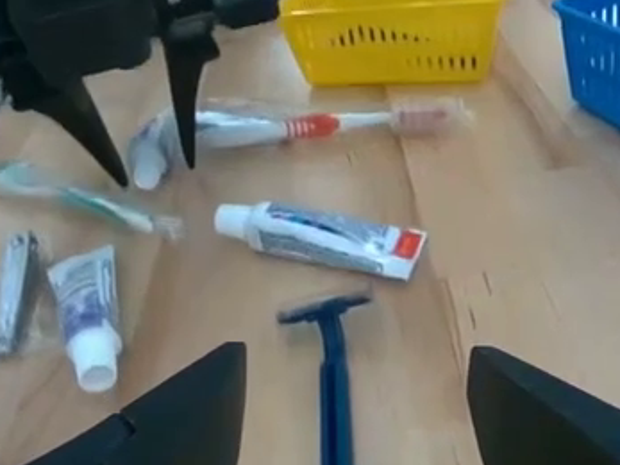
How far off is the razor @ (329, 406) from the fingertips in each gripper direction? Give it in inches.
0.2 inches to the left, 2.6 inches down, 3.3 inches forward.
